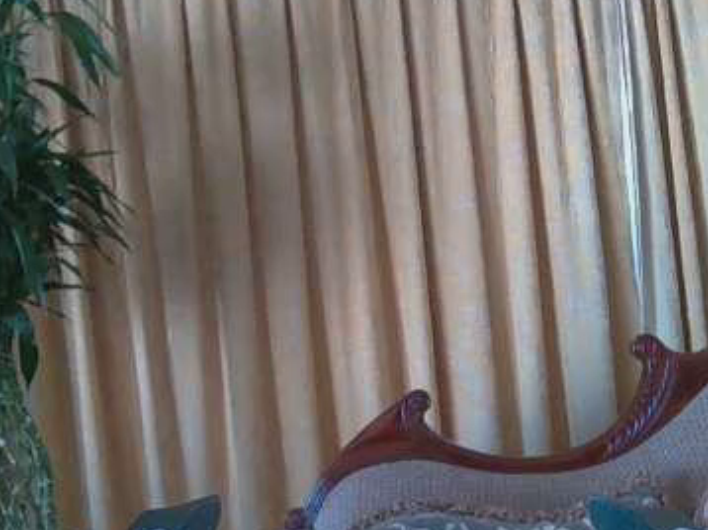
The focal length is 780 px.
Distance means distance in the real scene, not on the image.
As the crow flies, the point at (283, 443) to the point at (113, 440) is fifty-four centimetres.
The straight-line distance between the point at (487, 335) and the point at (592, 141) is sixty-seven centimetres.
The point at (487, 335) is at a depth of two hundred thirty-seven centimetres.
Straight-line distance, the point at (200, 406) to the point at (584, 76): one hundred fifty-six centimetres.
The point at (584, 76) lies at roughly two hundred forty-one centimetres from the camera.
